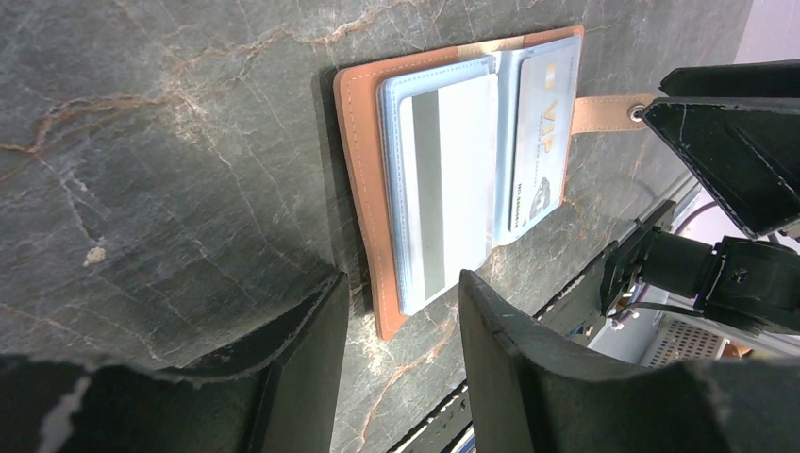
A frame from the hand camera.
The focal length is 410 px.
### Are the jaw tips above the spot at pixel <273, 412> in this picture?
Yes.

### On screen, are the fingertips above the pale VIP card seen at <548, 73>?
No.

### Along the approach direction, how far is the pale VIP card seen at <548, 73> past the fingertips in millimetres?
Approx. 94mm.

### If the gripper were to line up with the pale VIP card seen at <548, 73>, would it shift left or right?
Pretty sure it's right.

